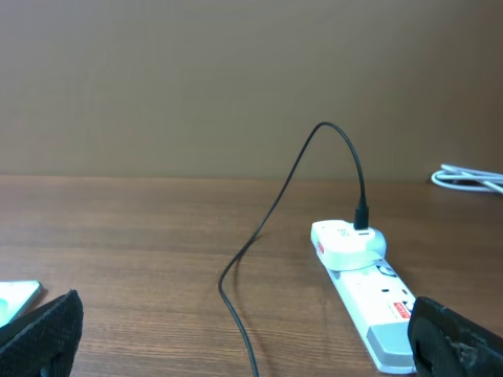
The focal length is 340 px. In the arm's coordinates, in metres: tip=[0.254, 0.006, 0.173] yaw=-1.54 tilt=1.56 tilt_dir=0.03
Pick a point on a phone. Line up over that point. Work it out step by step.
Phone: pixel (1, 298)
Spot straight below the gripper: below the picture
Offset right in the picture ≈ -0.254 m
Offset up in the picture ≈ 0.191 m
Picture right, in the arm's axes = (cos(yaw), sin(yaw)) = (cos(-1.54), sin(-1.54)) = (0.031, -1.000)
Picture up, in the arm's axes = (-sin(yaw), cos(yaw)) = (1.000, 0.031)
Move = offset right · picture right + offset up · picture up = -0.254 · (0.031, -1.000) + 0.191 · (1.000, 0.031) = (0.183, 0.260) m
Target = tip + move = (0.254, 0.006) + (0.183, 0.260) = (0.437, 0.266) m
Length of the move = √(0.183² + 0.260²) = 0.318 m
Lined up to begin with (within 0.02 m)? 0.318 ≥ 0.02, so no
